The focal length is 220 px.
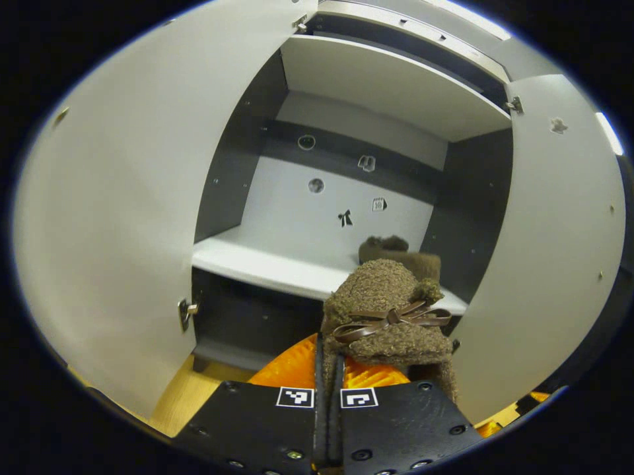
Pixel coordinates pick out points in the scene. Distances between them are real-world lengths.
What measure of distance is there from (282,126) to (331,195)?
23.4 cm

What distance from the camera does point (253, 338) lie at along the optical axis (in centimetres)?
36.8

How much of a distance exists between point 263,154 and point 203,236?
0.280 metres

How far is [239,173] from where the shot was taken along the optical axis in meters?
0.381

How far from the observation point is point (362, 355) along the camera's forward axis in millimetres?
87

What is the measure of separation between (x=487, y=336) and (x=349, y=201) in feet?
1.455

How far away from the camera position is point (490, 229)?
0.287 metres

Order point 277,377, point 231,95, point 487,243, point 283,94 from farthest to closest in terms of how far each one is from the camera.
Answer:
point 283,94
point 487,243
point 231,95
point 277,377

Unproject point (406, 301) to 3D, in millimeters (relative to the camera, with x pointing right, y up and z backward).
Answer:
(58, -48, -124)

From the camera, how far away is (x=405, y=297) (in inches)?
4.97

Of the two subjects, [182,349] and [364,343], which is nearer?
[364,343]

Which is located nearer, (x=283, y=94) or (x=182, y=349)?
(x=182, y=349)

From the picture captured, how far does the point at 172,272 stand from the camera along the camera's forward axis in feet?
0.669

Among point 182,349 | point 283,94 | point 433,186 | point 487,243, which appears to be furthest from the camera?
point 433,186

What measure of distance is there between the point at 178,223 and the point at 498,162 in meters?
0.534

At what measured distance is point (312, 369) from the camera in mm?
87

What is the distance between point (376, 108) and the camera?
1.395 feet

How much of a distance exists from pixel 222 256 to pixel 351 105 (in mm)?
485

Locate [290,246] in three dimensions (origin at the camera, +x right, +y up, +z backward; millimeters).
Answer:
(-67, -26, -540)

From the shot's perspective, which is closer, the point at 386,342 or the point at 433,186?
the point at 386,342

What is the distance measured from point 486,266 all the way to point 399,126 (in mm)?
431

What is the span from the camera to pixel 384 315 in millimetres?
110

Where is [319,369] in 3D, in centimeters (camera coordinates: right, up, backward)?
(0.0, -7.3, -8.5)
